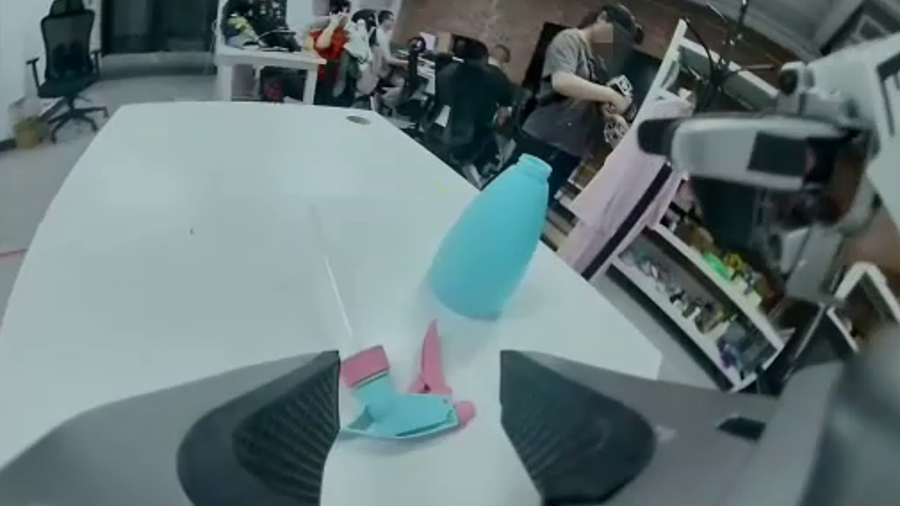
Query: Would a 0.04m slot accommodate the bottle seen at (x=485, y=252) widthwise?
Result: No.
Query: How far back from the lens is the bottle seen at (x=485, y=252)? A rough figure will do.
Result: 21cm.
